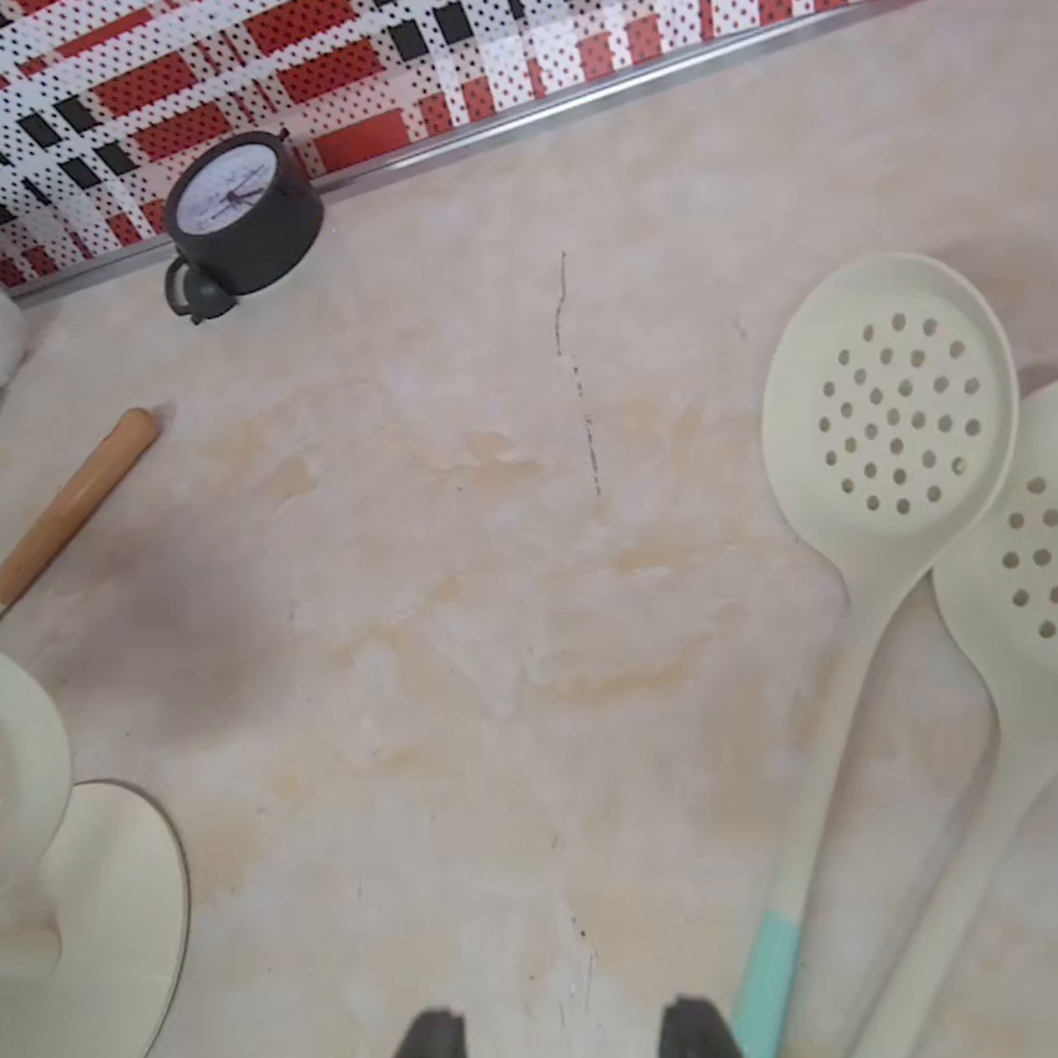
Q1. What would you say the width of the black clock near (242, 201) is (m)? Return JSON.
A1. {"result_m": 0.087}

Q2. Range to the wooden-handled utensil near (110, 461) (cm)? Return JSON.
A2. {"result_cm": 47.8}

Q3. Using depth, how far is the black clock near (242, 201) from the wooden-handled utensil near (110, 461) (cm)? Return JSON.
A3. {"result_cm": 16.9}

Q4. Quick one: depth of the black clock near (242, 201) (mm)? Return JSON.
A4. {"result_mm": 511}

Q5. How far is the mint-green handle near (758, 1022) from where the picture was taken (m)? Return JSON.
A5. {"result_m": 0.266}

